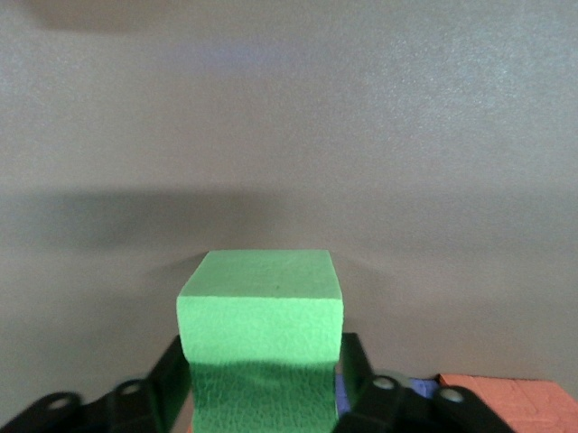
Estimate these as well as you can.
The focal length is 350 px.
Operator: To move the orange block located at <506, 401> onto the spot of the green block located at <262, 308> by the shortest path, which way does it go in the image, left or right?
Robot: left
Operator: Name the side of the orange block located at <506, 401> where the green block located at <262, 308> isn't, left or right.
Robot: right
